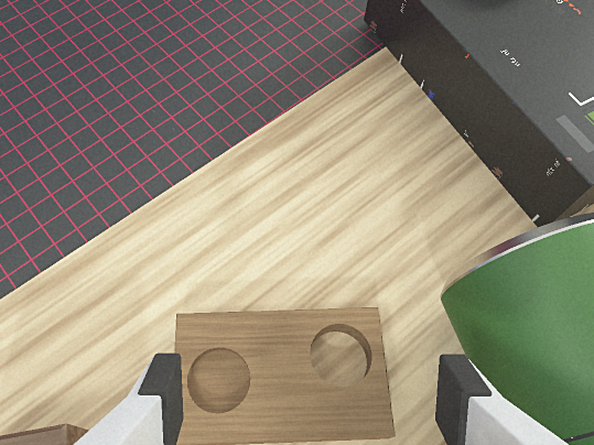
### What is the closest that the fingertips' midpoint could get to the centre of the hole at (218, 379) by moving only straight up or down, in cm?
3

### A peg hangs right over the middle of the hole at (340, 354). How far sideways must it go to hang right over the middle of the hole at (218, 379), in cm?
5

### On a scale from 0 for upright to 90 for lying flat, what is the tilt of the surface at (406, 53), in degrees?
0

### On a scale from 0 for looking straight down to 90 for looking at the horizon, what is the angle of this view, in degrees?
26

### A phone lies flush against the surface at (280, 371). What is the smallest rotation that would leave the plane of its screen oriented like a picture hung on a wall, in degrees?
90

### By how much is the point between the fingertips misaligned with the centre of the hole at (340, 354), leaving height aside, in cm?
3

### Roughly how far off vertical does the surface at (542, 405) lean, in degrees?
30

